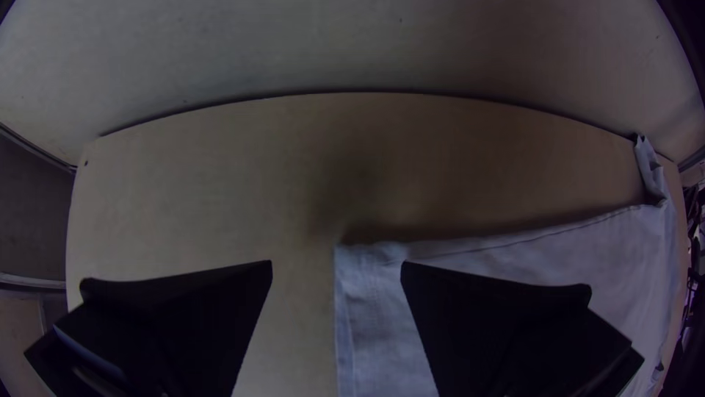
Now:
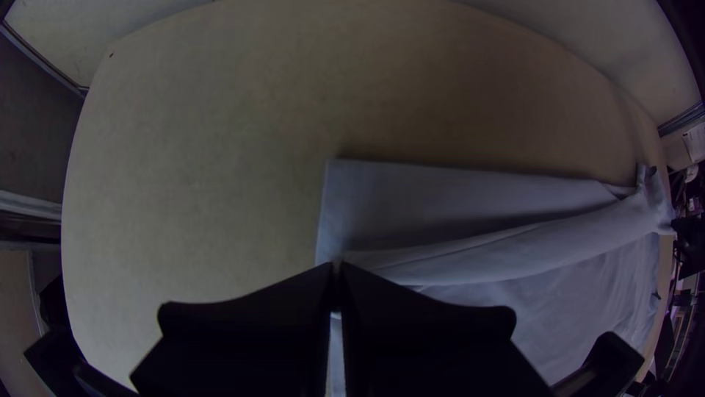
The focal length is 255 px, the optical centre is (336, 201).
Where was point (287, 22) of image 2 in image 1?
[272, 170]
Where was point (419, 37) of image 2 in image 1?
[454, 188]
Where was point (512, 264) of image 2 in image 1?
out of view
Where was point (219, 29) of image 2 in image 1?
[188, 168]
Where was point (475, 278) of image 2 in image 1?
out of view
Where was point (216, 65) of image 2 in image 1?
[190, 236]
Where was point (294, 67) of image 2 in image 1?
[286, 260]
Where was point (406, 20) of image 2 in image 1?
[438, 153]
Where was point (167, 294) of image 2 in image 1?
out of view
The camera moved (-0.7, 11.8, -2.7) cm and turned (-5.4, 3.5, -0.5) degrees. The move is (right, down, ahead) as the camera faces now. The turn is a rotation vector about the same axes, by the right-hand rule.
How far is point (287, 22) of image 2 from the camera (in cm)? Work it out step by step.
In image 1: (272, 170)
Lens distortion: too large to triangulate
Depth: about 17.4 cm
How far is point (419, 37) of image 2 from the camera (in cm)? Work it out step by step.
In image 1: (454, 188)
Lens distortion: too large to triangulate
Depth: about 17.6 cm
